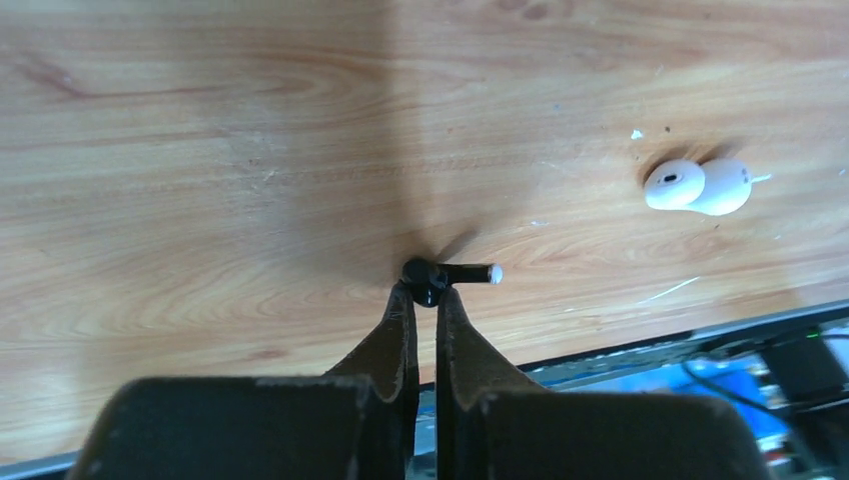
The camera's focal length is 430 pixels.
The white plastic earbud at (x=709, y=189) is located 3.6 inches from the end effector's fingertips.
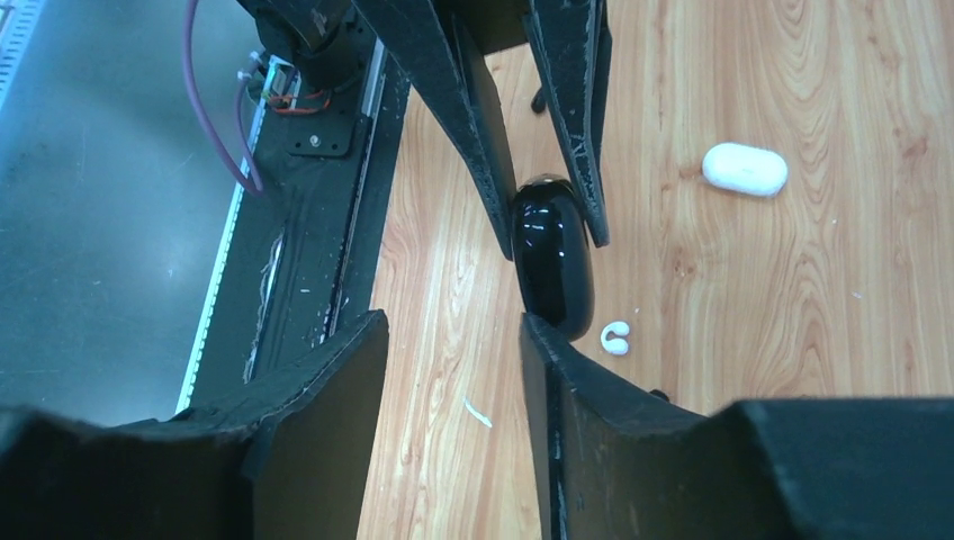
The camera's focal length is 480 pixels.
The glossy black pebble-shaped charging case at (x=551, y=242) is located 1.6 inches from the end effector's fingertips.
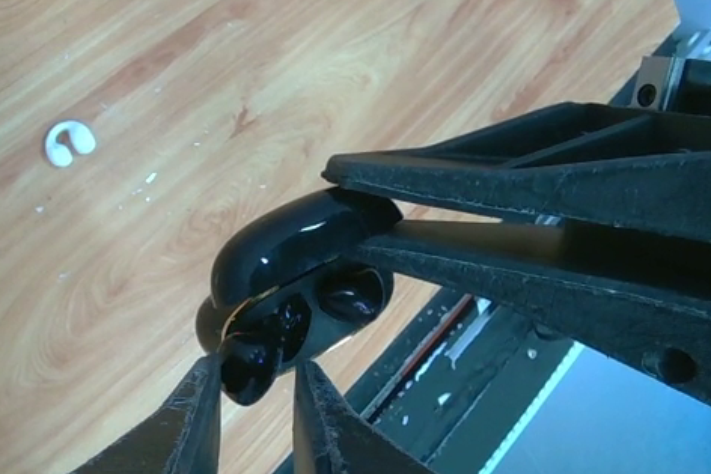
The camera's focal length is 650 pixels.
The white earbud is located 10.6 inches from the end effector's fingertips.
